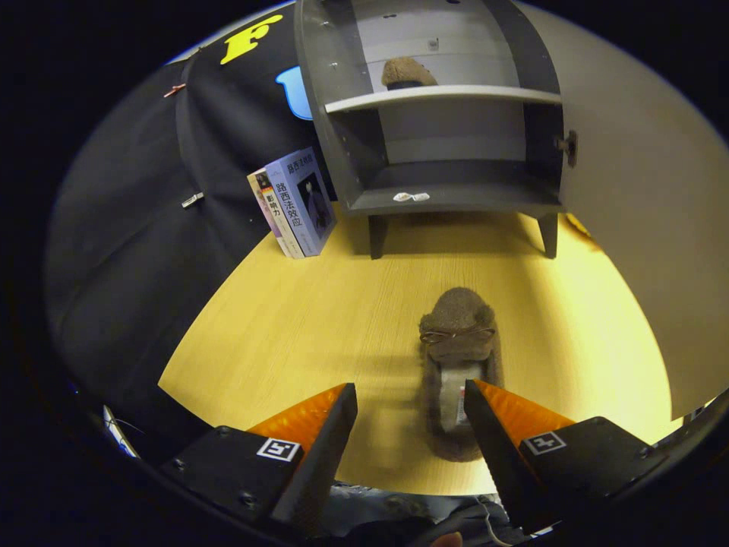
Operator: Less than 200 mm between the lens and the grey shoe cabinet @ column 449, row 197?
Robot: No.
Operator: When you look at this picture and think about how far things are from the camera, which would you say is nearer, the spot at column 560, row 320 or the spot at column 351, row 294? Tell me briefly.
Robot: Going with the spot at column 560, row 320.
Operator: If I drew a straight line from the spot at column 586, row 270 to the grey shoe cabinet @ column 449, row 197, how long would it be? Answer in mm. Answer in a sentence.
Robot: That's roughly 289 mm.
